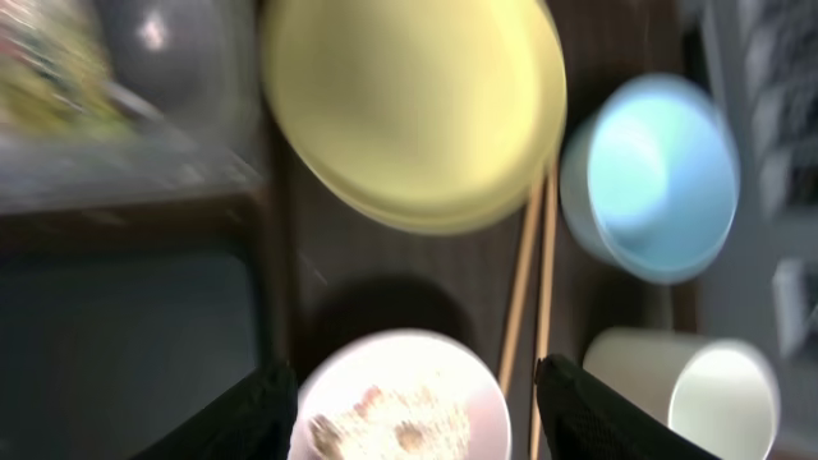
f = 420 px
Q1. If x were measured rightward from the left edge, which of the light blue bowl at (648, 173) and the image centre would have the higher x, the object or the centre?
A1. The object

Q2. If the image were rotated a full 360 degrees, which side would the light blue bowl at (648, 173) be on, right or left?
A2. Right

